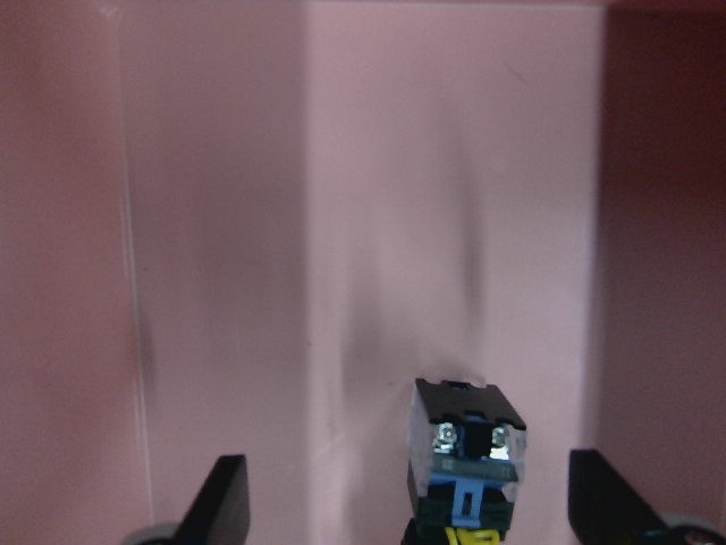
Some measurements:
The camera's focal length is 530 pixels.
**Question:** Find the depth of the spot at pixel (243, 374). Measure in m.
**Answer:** About 0.184 m

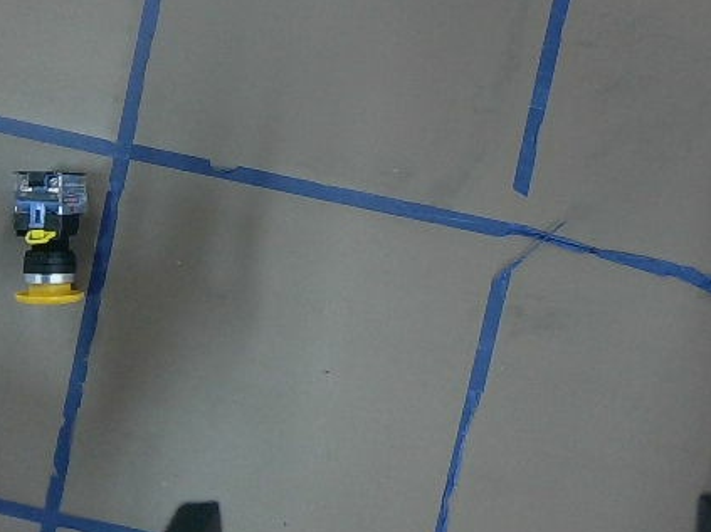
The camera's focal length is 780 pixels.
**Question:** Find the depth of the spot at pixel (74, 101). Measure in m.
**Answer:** About 0.485 m

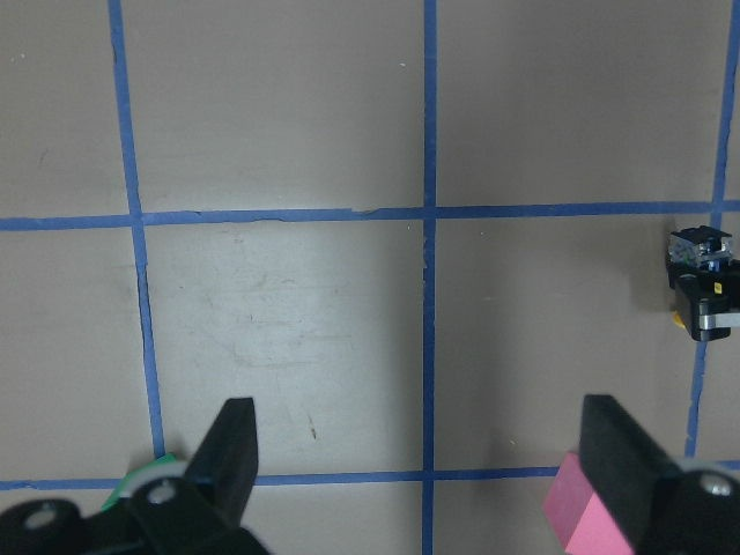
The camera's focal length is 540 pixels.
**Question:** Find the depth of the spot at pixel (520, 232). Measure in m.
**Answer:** About 0.446 m

